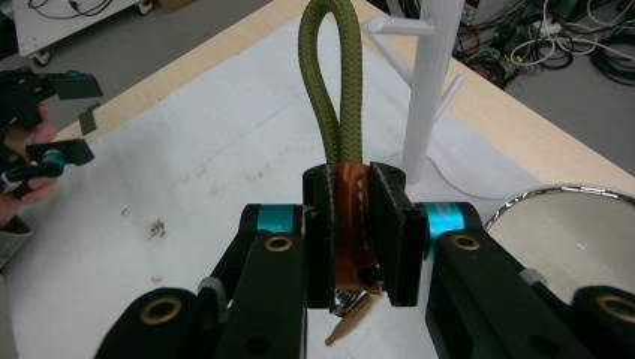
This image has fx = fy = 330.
Depth of the spot at pixel <187, 181> from the viewer in cm? Leave out the unit. Answer: 37.7
Estimate the camera's range to the spot at pixel <231, 283>. I need it in cm. Leave out the unit. Answer: 7.2
Tell me which of the spot at pixel <511, 23> and the spot at pixel <297, 207> sits nearer to the lens. Answer: spot at pixel <297, 207>
Would the spot at pixel <529, 166> be more than 14 centimetres from the camera in this shot? Answer: yes
